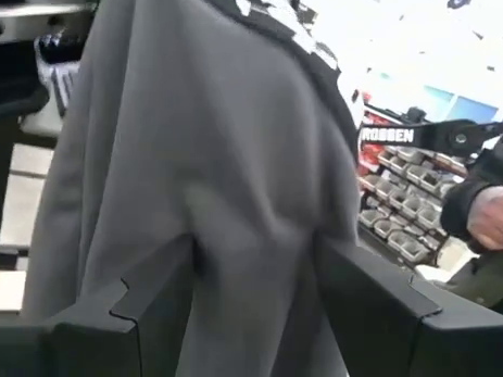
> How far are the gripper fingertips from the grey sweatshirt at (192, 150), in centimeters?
about 3.7 cm
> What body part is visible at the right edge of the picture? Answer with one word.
Hand
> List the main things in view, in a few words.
Grey cloth, gripper fingers, labelled black arm, hand, rows of bins
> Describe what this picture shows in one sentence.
A large piece of grey fabric hangs in front of the camera between dark gripper fingers, with a person's hand at the right and rows of small bins in the background.
